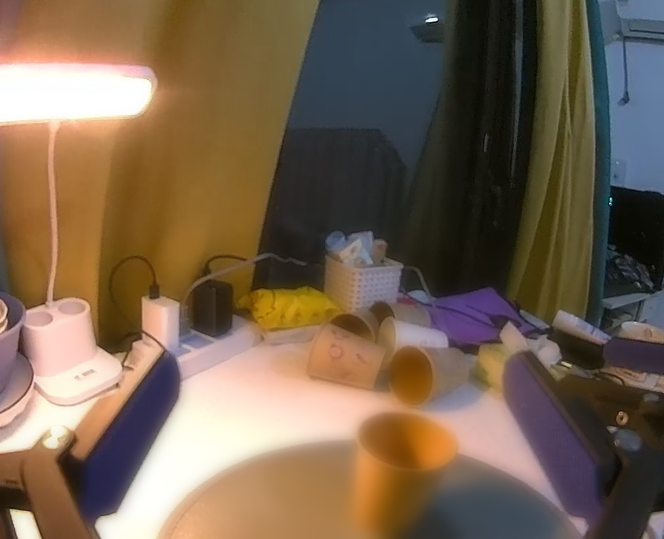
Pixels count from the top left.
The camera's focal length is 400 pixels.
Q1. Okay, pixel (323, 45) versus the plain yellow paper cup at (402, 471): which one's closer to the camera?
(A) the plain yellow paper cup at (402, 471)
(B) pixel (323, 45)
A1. A

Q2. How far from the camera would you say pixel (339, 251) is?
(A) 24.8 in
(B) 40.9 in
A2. A

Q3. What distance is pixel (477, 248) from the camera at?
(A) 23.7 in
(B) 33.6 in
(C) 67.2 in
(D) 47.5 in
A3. D

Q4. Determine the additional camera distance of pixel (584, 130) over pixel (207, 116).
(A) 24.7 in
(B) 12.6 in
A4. A

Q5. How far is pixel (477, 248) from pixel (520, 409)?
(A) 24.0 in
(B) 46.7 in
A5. B

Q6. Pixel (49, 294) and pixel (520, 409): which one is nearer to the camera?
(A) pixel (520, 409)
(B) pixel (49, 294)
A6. A

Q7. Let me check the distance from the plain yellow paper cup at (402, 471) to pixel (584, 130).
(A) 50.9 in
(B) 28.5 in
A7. A

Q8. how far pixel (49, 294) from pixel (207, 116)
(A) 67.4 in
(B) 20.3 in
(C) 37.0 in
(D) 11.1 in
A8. D

